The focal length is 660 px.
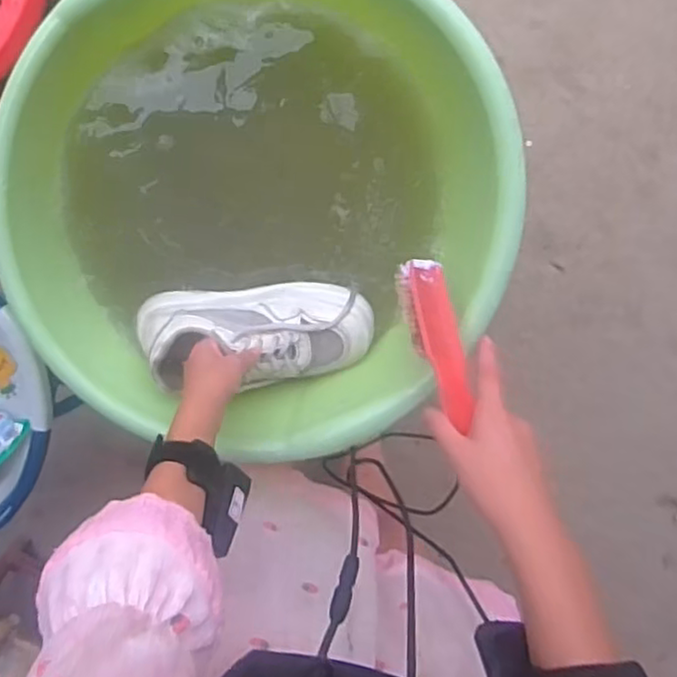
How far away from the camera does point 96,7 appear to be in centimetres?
54.7

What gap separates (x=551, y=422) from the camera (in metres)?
1.319

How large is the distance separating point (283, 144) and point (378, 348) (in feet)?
0.762

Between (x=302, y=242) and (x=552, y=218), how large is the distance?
65.7 cm

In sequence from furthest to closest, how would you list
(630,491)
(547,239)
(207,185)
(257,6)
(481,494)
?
(630,491)
(547,239)
(207,185)
(257,6)
(481,494)

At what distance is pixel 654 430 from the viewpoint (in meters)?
1.388

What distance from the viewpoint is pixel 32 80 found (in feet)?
1.794

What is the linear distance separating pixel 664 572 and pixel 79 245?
49.78 inches

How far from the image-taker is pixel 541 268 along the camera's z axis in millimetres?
1239

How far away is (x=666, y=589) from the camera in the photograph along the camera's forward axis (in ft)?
4.774

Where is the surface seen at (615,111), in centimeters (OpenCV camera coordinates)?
(44.4, -39.0, 119.8)

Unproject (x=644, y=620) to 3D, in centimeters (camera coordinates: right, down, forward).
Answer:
(53.0, 50.1, 144.9)

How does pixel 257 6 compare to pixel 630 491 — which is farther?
pixel 630 491

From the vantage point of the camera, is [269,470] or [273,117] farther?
[269,470]

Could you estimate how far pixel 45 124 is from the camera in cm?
58.6

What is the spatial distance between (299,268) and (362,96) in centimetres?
18.6

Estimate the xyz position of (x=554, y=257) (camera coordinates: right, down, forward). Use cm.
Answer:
(35.2, -15.1, 124.3)

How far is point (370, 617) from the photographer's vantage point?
2.066ft

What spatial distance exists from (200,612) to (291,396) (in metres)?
0.326

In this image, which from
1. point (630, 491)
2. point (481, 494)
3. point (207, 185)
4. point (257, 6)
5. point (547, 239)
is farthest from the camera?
point (630, 491)

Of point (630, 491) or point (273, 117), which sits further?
point (630, 491)

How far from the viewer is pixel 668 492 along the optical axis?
142.1 cm

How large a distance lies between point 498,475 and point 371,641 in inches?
8.34
